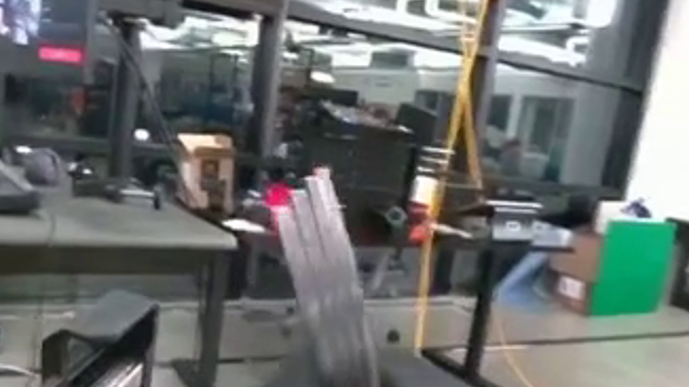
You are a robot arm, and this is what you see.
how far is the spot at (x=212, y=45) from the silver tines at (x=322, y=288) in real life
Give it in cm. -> I'd say 352.2 cm.
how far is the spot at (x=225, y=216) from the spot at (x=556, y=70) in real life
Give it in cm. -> I'd say 327.8 cm.
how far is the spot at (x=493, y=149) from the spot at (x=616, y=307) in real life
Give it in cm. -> I'd say 141.0 cm.
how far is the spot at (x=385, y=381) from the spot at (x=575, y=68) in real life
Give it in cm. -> I'd say 528.4 cm.
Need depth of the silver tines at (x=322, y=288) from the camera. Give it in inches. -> Close to 4.1 in.
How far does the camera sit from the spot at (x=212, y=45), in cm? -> I'd say 347.8 cm.
